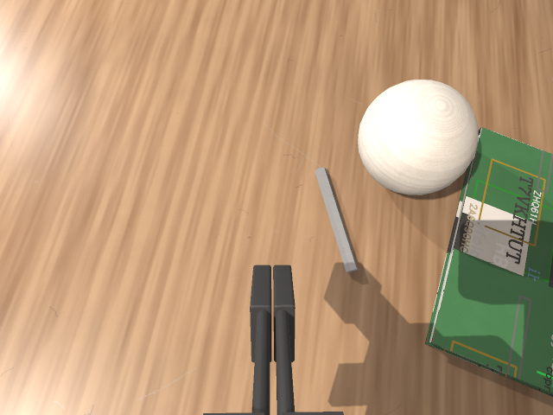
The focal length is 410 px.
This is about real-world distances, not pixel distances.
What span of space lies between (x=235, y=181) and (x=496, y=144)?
0.186 m

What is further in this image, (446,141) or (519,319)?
(519,319)

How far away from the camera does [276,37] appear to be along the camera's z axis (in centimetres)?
32.1

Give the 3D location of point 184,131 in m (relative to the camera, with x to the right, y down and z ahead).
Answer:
(-0.063, -0.052, 0.283)

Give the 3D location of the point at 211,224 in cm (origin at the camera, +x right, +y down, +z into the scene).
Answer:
(-4.1, 1.1, 26.1)

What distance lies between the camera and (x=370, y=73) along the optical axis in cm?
31.7

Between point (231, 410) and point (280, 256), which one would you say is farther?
point (280, 256)

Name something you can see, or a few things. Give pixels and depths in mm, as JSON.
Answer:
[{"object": "ball", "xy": [417, 137], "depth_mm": 224}]

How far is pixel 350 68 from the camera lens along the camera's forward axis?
317 millimetres

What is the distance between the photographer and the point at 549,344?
24.4 cm

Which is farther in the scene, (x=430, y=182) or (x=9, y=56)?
(x=9, y=56)

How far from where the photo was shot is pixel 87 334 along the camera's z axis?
0.760 feet

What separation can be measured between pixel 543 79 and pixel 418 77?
4.09 inches

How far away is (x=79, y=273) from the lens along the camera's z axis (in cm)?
24.3

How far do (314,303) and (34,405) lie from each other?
161mm

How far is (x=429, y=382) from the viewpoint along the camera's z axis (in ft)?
0.785

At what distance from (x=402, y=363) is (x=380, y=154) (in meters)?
0.123

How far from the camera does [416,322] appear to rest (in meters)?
0.251
